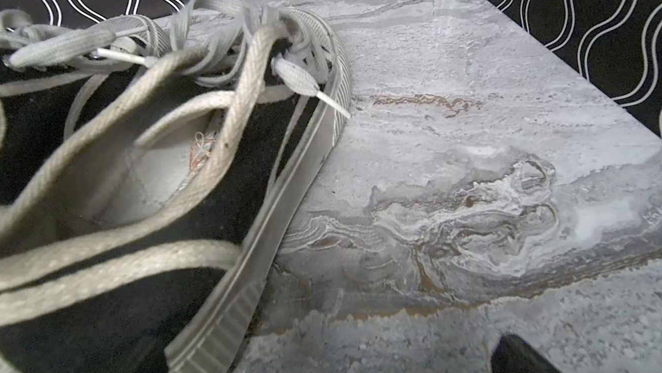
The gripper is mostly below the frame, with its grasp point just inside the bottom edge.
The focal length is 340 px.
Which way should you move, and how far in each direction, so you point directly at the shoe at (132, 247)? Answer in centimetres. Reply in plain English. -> Getting the TCP in line with the shoe at (132, 247) takes 6.2cm to the left and 2.1cm up.
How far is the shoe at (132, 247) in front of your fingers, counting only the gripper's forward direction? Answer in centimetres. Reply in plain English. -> To be level with the shoe at (132, 247), the gripper must still advance 1.8cm.
